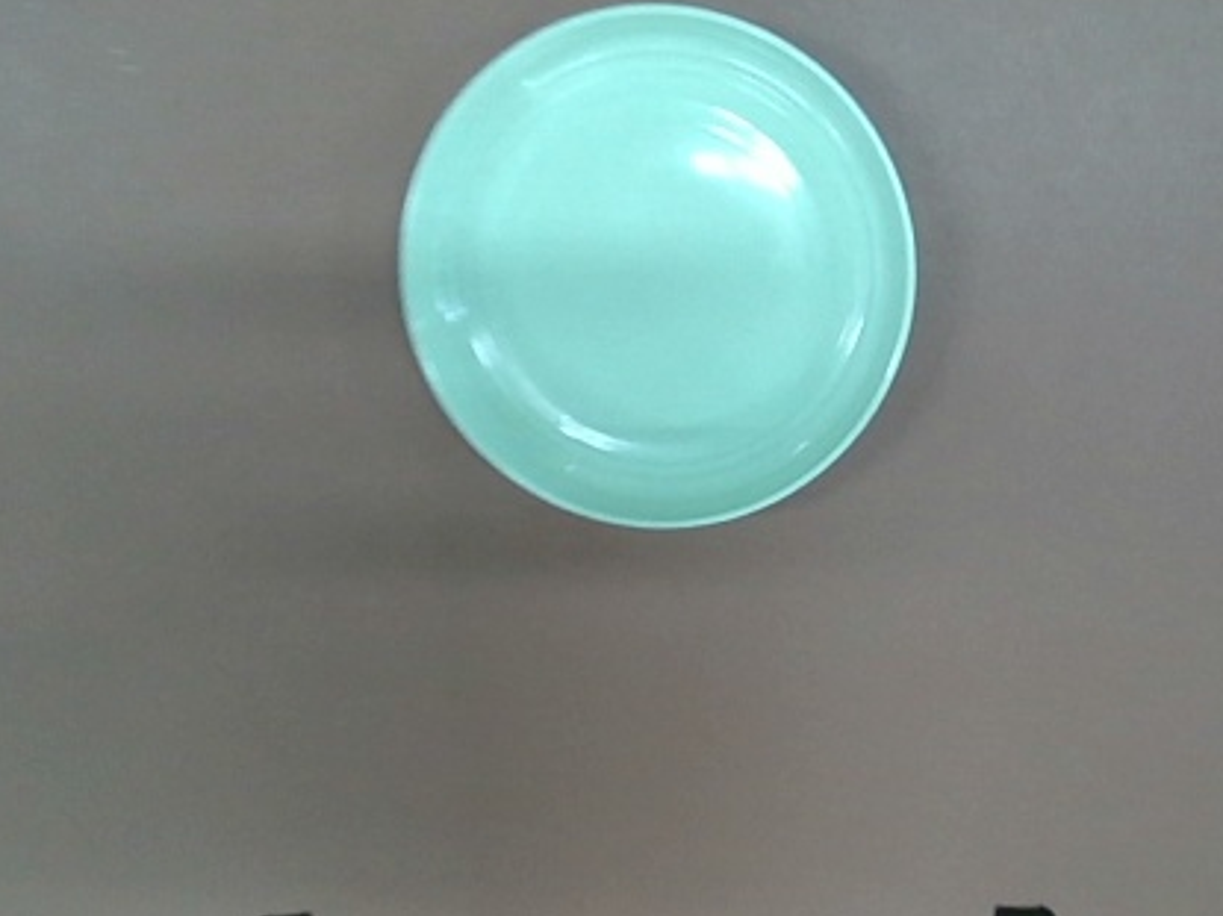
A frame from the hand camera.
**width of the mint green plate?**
7.8 in.

